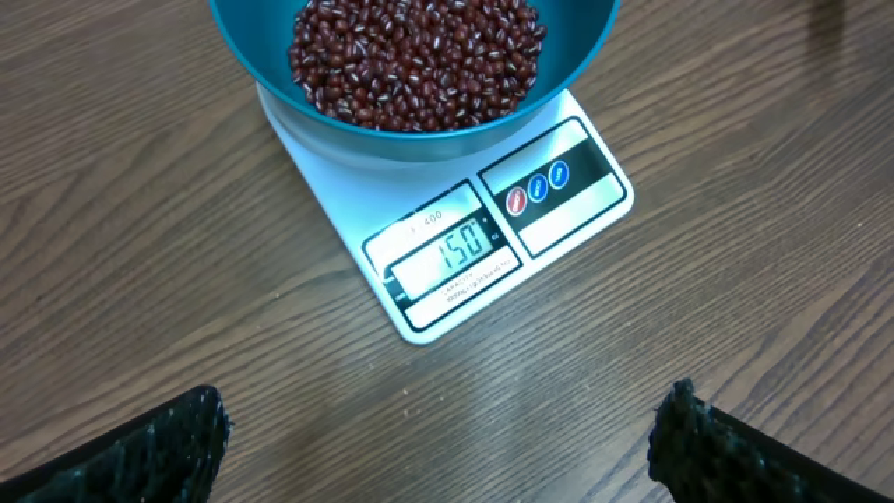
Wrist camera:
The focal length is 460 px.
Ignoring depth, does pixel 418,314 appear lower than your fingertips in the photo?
No.
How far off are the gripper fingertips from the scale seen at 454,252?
The gap is 0.15 metres.
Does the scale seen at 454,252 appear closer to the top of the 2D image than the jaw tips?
Yes.
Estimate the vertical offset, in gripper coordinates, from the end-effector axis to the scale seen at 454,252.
Go 0.03 metres down.
